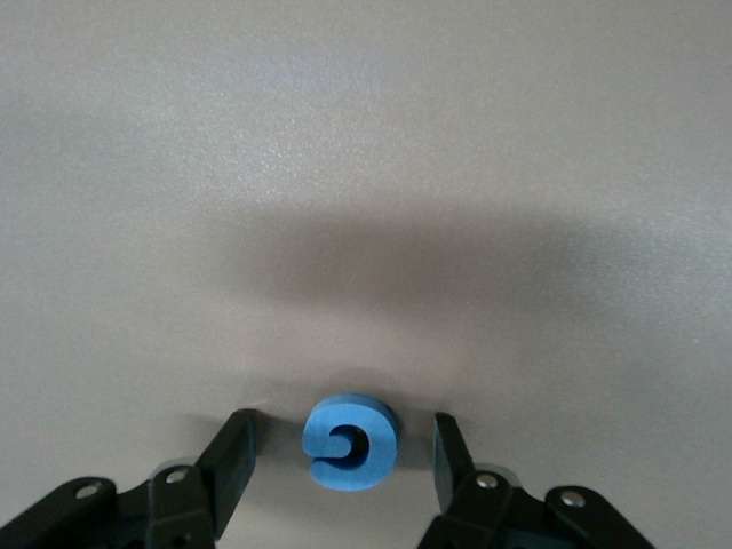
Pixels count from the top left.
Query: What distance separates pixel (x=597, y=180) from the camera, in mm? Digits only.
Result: 138
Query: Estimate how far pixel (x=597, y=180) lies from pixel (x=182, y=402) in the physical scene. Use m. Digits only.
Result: 0.156
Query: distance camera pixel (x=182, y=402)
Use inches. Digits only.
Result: 6.0
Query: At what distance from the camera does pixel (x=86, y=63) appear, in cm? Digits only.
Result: 13.8
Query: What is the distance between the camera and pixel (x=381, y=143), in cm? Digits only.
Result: 13.9
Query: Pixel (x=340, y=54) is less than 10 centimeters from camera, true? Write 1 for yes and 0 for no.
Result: 0
